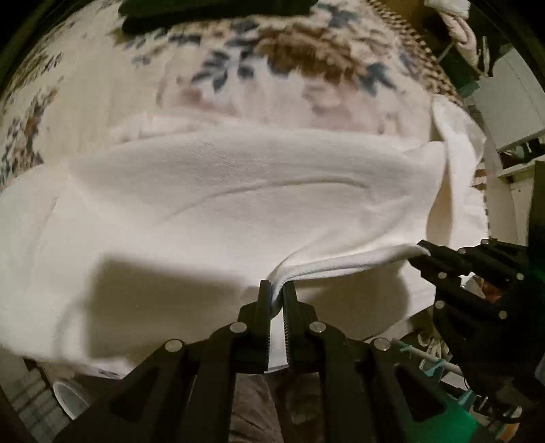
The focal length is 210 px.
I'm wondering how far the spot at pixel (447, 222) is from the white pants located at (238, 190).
It comes to 24.5 cm.
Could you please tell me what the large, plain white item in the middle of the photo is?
A white cloth or garment
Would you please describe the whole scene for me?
A large piece of plain white fabric, possibly a garment, is spread over a floral-patterned cloth. A black gripper at the bottom pinches a fold of it, while another black robotic arm on the right holds the same fold. Some cables and other clutter can be seen around the edges.
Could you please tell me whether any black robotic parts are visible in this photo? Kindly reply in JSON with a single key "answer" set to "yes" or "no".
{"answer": "yes"}
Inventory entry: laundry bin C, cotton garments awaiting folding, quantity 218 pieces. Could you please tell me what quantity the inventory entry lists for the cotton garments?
The entry lists 218 pieces.
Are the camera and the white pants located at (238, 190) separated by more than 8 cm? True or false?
True
